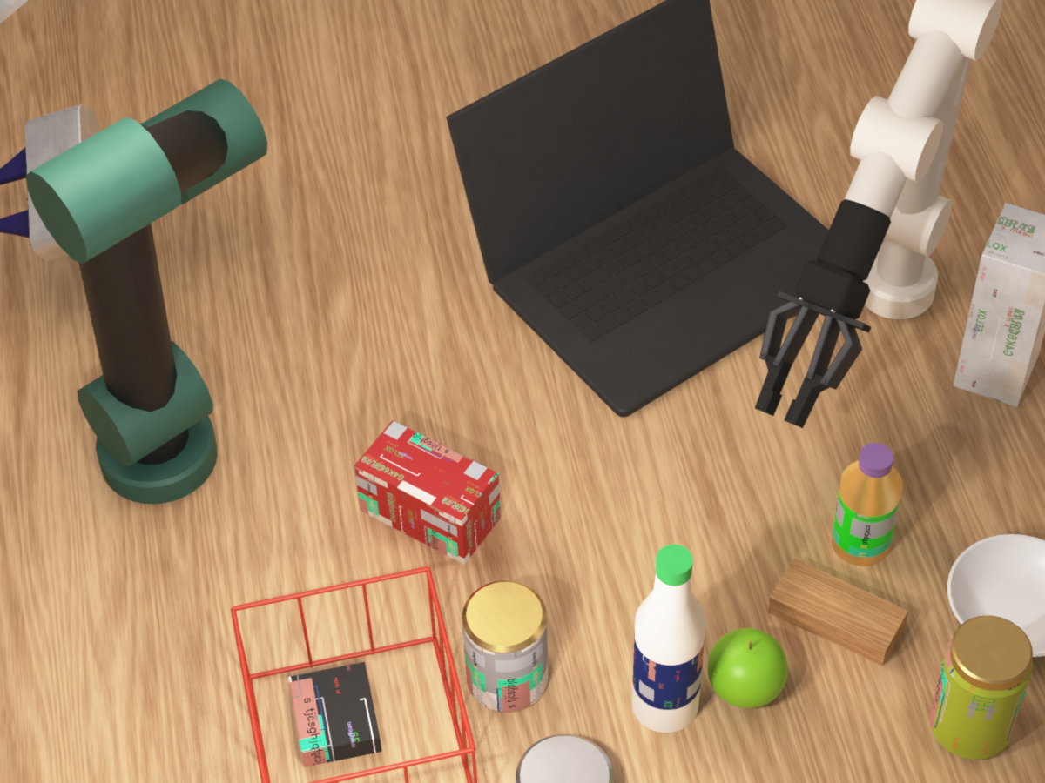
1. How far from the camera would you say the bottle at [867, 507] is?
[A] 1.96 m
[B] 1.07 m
A
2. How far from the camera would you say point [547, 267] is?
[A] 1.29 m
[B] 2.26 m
B
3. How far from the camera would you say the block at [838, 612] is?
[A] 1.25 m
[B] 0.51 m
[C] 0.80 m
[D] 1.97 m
D
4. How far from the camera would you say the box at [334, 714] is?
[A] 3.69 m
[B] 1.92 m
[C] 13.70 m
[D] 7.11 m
B
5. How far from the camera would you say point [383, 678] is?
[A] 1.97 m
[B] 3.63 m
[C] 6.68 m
A
